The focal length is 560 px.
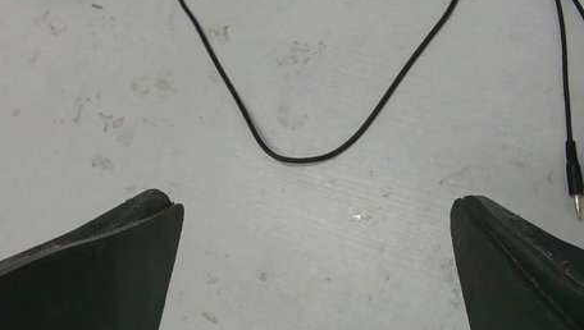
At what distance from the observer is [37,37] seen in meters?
0.48

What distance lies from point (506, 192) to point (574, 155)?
0.152 feet

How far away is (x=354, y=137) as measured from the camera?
375 millimetres

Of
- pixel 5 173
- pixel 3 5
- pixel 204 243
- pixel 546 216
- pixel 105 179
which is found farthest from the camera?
pixel 3 5

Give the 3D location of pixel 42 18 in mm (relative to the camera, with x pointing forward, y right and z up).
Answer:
(488, -216, 128)

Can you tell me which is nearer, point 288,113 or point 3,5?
point 288,113

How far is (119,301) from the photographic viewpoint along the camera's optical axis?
11.2 centimetres

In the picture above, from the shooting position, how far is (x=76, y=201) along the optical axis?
43.0 centimetres

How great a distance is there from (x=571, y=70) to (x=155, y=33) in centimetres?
31.0

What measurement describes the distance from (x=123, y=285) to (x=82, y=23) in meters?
0.41

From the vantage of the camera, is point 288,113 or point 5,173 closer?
point 288,113

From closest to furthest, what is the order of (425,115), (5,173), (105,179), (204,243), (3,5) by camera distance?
1. (425,115)
2. (204,243)
3. (105,179)
4. (5,173)
5. (3,5)

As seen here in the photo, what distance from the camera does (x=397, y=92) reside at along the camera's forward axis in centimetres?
37.5

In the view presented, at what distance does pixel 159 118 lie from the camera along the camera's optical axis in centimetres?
42.7

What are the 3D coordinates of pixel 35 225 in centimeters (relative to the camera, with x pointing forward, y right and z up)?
(43.6, -19.5, -4.6)

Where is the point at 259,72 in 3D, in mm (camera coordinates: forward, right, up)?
(411, -23, 69)

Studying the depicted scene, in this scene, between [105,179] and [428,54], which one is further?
[105,179]

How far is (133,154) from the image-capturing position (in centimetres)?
42.6

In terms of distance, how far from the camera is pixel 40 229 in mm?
434

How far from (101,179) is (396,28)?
0.25 meters

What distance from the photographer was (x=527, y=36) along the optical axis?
14.08 inches

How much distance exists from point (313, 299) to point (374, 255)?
4.8 centimetres

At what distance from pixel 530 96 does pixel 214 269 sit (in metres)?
0.24
